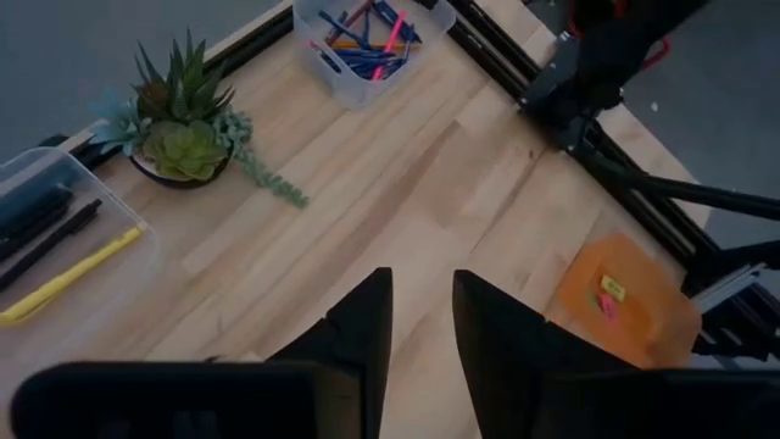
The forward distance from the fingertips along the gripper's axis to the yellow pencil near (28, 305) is 21.3cm.
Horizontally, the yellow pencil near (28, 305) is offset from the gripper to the left.
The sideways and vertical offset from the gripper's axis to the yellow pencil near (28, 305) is 34.5cm left and 13.8cm down.
